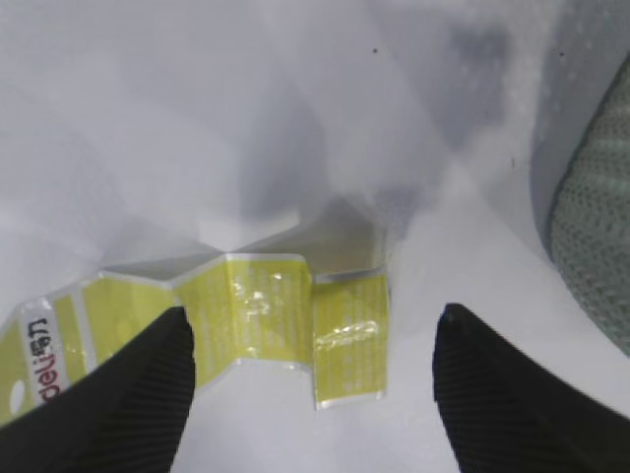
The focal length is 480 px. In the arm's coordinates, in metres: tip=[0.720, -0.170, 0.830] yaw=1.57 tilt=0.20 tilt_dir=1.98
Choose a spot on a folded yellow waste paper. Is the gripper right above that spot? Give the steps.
Folded yellow waste paper: at (267, 306)
Spot straight below the gripper: (304, 297)
Offset right in the picture ≈ -0.008 m
Offset up in the picture ≈ -0.012 m
Picture right, in the arm's axes = (cos(yaw), sin(yaw)) = (cos(1.57), sin(1.57)) = (0.001, 1.000)
Picture up, in the arm's axes = (-sin(yaw), cos(yaw)) = (-1.000, 0.001)
Move = offset right × picture right + offset up × picture up = -0.008 × (0.001, 1.000) + (-0.012) × (-1.000, 0.001) = (0.012, -0.008) m
New position = tip + move = (0.720, -0.170) + (0.012, -0.008) = (0.732, -0.178) m
Length of the move = √(0.012² + (-0.008)²) = 0.014 m
Lined up (within 0.02 m)? 0.014 < 0.02, so yes
